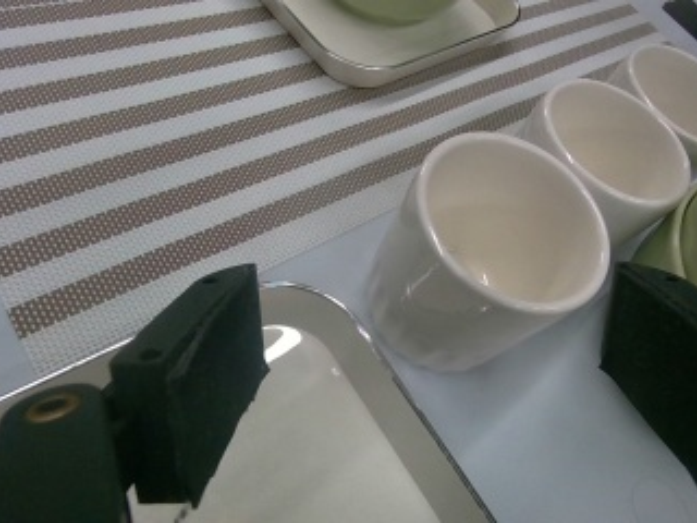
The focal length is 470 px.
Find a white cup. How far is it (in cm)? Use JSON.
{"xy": [491, 258], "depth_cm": 19.1}
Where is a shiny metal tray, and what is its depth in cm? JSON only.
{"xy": [367, 51], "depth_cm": 25.7}
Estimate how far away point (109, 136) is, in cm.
19.0
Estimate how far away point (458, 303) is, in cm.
13.3
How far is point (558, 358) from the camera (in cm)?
20.2
